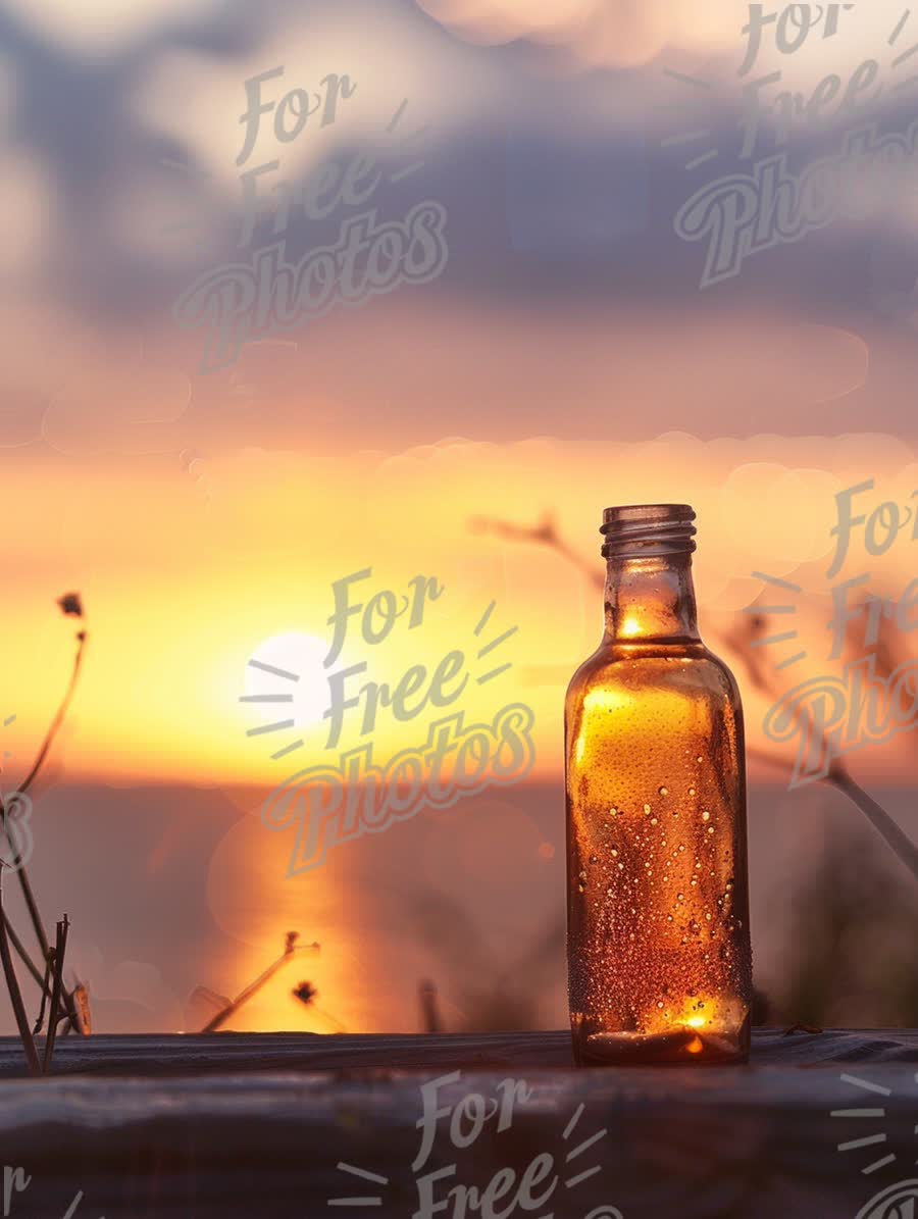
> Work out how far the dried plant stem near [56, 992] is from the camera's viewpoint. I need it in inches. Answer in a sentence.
The range from the camera to the dried plant stem near [56, 992] is 18.4in.
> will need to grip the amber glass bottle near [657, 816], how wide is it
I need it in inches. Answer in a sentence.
The amber glass bottle near [657, 816] is approximately 1.5in in width.
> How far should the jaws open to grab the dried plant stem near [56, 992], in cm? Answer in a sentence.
The real-world width of the dried plant stem near [56, 992] is close to 0.2cm.
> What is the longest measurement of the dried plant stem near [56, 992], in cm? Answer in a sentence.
The longest visible dimension of the dried plant stem near [56, 992] is 3.1cm.
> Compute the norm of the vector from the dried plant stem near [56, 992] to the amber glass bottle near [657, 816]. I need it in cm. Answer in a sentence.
The real-world distance between the dried plant stem near [56, 992] and the amber glass bottle near [657, 816] is approximately 13.1cm.
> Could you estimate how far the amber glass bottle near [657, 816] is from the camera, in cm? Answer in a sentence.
From the lens, the amber glass bottle near [657, 816] is about 50.7cm away.
